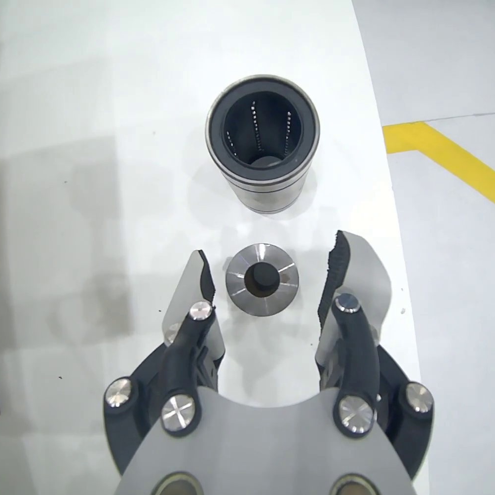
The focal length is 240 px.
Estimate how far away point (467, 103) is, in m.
0.764
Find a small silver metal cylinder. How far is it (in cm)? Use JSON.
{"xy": [262, 127], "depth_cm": 12.8}
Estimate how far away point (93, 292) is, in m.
0.172
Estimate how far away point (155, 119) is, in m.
0.173
